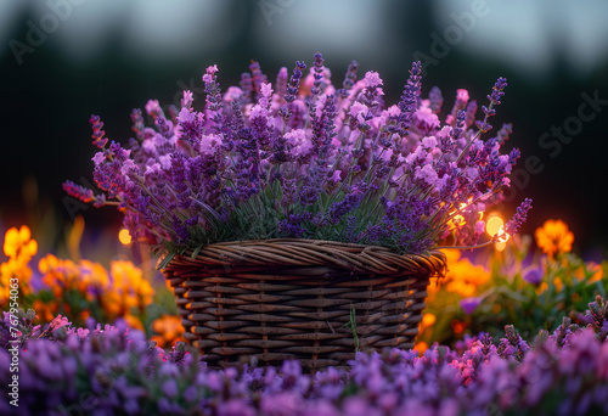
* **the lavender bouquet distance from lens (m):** 0.89
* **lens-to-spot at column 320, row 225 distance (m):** 0.86
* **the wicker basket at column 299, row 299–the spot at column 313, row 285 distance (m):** 0.02
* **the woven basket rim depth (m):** 0.82
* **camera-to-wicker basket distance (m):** 0.86
